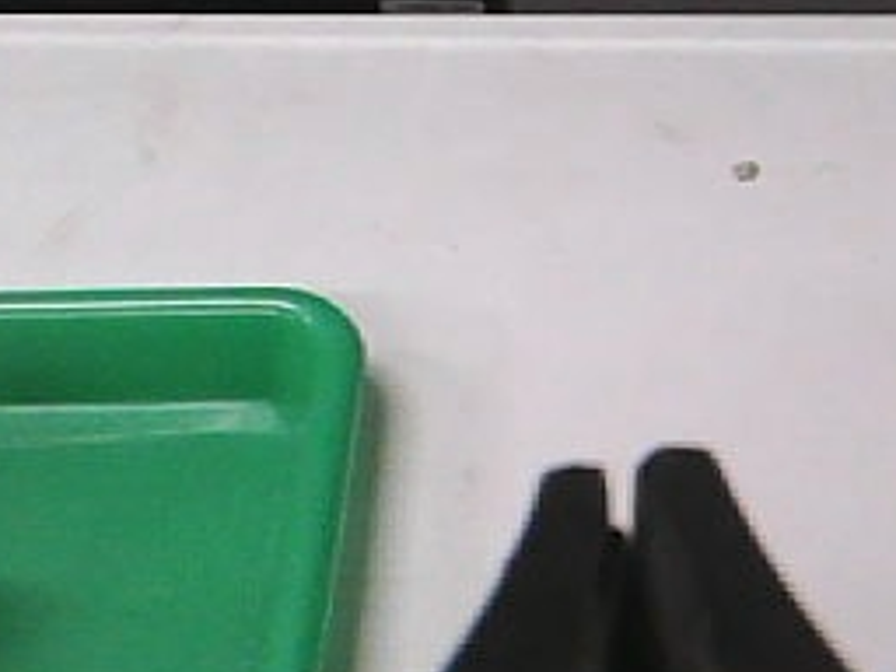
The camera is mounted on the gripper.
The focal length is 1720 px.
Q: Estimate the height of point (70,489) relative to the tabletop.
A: 0.0 cm
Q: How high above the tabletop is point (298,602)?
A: 2.3 cm
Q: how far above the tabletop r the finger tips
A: 26.1 cm
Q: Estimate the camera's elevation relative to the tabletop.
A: 35.8 cm
